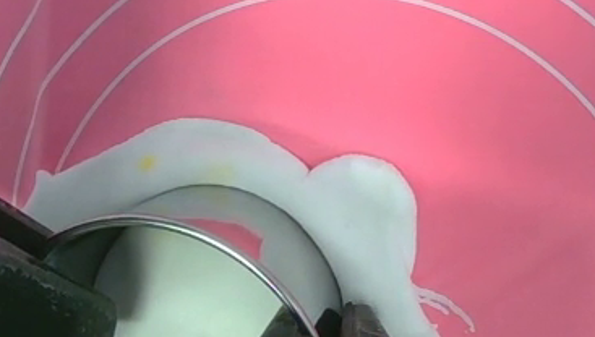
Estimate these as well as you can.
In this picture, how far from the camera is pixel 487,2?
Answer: 13.7cm.
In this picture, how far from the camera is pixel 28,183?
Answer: 17.2cm.
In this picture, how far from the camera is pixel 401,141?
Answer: 14.7cm.
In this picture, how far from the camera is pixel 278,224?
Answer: 15.3cm.
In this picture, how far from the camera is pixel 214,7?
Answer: 15.0cm.
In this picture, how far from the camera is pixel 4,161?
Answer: 17.2cm.
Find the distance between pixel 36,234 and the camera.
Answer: 14.7cm.
